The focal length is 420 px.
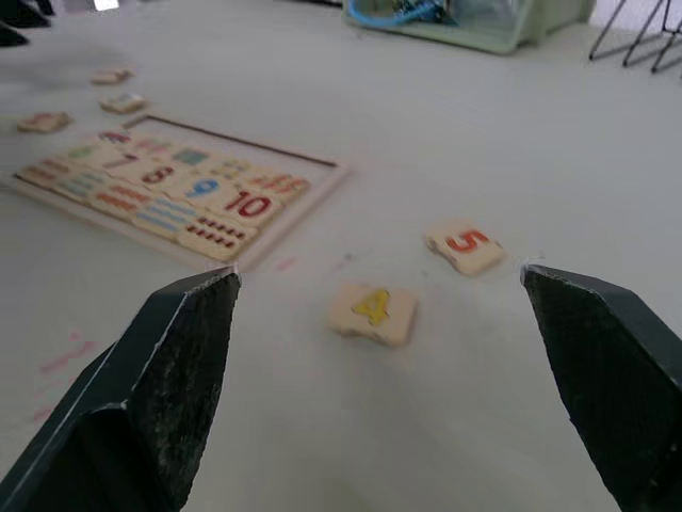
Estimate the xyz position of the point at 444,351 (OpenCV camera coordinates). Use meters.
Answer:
(0.042, 0.039, 0.167)

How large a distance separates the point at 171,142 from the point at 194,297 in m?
0.261

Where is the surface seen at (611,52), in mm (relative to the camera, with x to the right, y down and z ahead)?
(307, -227, 464)

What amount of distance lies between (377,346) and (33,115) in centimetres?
37.3

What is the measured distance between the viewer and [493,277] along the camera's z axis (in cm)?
19.8

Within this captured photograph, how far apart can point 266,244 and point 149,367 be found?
0.160 meters

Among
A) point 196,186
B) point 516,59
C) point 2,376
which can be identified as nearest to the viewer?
point 2,376

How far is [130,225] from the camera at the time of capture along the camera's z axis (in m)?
0.231

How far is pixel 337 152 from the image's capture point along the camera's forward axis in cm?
29.6

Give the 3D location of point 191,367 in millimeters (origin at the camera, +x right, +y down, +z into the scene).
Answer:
(-26, 20, 73)

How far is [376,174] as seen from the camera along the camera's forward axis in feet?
0.896

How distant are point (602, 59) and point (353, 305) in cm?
45.9

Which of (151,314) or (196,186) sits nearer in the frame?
(151,314)

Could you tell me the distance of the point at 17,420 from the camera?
0.482 ft

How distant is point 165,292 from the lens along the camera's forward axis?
0.076 meters

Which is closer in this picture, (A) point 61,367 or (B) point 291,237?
(A) point 61,367

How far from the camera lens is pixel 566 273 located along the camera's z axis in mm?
87

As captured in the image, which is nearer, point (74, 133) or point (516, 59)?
point (74, 133)

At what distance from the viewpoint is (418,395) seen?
15.2 cm

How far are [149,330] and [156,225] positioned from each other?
179 millimetres

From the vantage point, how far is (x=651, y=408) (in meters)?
0.061

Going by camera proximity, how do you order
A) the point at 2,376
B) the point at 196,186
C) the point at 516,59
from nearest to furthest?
1. the point at 2,376
2. the point at 196,186
3. the point at 516,59

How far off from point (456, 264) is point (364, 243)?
0.048 m
